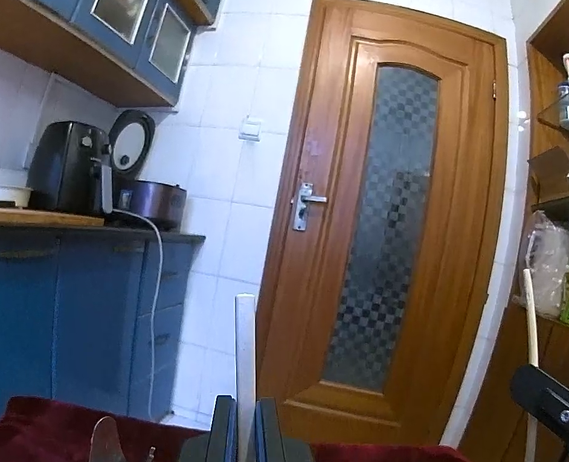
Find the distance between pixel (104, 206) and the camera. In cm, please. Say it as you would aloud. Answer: Ninety-six centimetres.
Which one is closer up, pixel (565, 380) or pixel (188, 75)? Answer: Pixel (565, 380).
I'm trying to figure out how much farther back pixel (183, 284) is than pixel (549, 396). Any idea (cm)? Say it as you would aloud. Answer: One hundred twenty-eight centimetres.
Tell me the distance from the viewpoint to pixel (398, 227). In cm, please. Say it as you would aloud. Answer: One hundred thirty-five centimetres.
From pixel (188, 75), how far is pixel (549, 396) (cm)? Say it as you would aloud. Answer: One hundred sixty-six centimetres.
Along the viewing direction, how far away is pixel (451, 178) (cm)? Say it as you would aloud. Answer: One hundred thirty-three centimetres.
